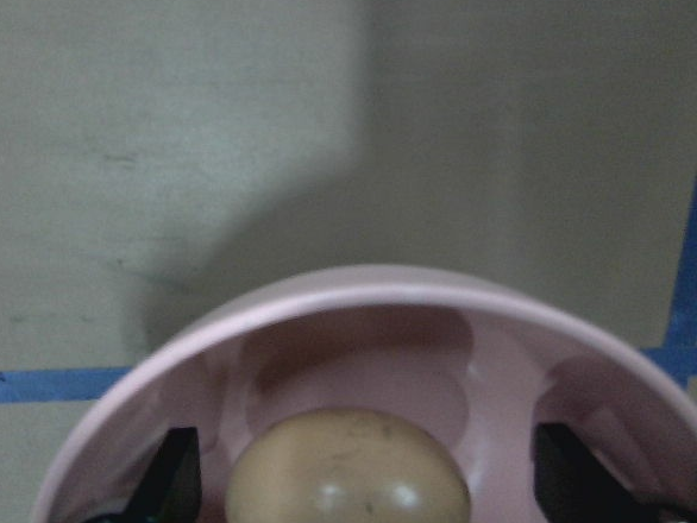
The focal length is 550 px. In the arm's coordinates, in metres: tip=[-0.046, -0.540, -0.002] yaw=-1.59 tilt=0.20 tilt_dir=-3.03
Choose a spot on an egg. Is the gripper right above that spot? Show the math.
Egg: pixel (346, 465)
Where the gripper would land: (362, 437)
Error right in the picture ≈ -0.007 m
Error up in the picture ≈ 0.019 m (measured in the arm's xy plane; from this camera angle, the point appears below the landing spot)
Picture right, in the arm's axes = (cos(yaw), sin(yaw)) = (cos(-1.59), sin(-1.59)) = (-0.019, -1.000)
Picture up, in the arm's axes = (-sin(yaw), cos(yaw)) = (1.000, -0.019)
Move = error right × picture right + error up × picture up = -0.007 × (-0.019, -1.000) + 0.019 × (1.000, -0.019) = (0.019, 0.007) m
Goal = tip + move = (-0.046, -0.540) + (0.019, 0.007) = (-0.027, -0.533) m
Distance to move = √(0.019² + 0.007²) = 0.02025 m
Lined up (within 0.02 m)? 0.02025 ≥ 0.02, so no
